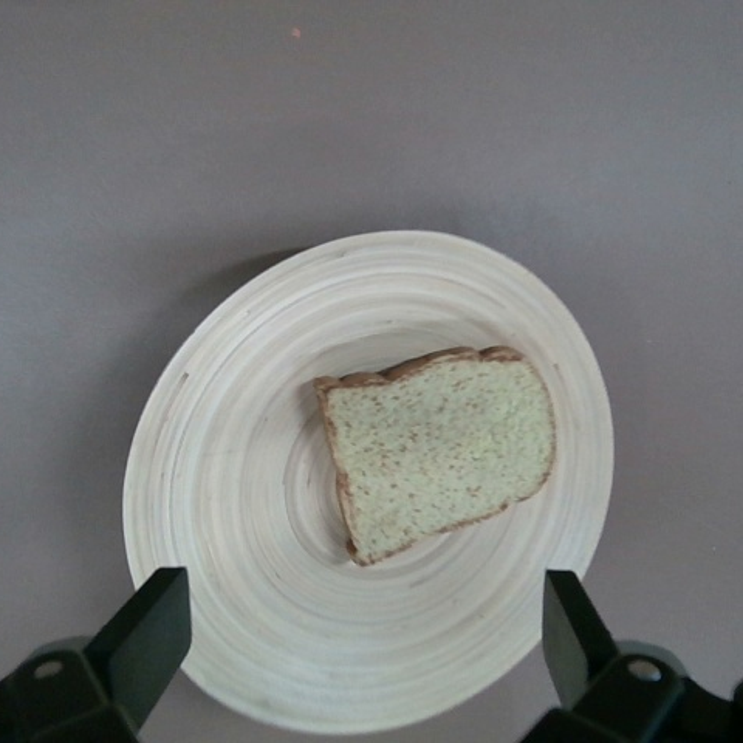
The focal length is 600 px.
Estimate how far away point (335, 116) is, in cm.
34.4
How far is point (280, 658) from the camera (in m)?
0.351
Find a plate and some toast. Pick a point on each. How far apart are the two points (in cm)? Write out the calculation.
Plate: at (245, 510), depth ≈ 33.7 cm
Toast: at (438, 451), depth ≈ 36.0 cm
Offset in the image plane ≈ 11.4 cm
Depth offset = 36.0 - 33.7 = 2.3 cm
Distance = √(offset in the image plane² + depth offset²) = √(11.4² + 2.3²) = 11.6 cm
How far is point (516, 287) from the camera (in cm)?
35.6
